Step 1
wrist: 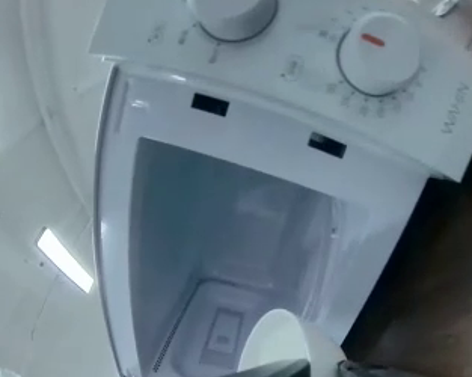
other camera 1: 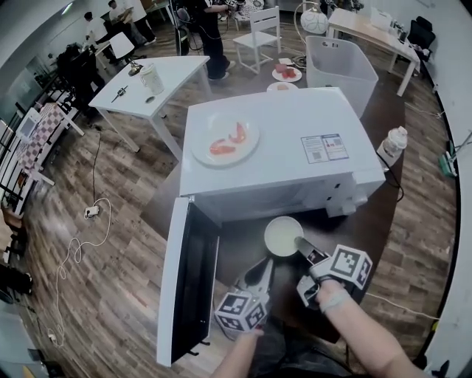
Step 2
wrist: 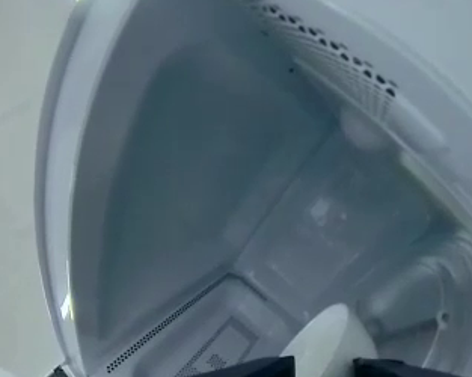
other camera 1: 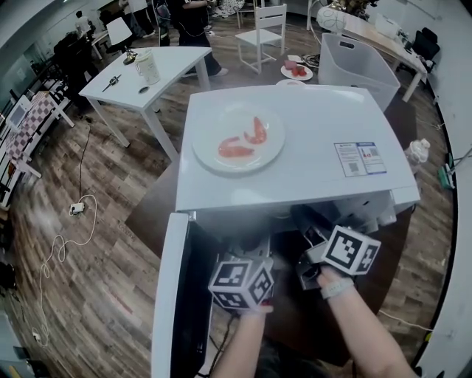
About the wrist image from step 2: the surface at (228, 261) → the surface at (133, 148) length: 29 cm.
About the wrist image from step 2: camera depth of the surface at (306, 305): 32 cm.
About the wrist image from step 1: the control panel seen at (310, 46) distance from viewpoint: 11 cm.
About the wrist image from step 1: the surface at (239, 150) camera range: 16 cm.
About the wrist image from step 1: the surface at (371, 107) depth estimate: 11 cm.
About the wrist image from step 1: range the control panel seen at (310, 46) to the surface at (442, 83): 8 cm.
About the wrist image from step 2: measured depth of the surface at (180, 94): 9 cm.
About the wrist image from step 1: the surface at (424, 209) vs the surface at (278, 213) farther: The surface at (278, 213).
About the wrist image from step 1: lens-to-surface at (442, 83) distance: 9 cm.
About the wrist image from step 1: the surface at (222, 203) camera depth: 45 cm.
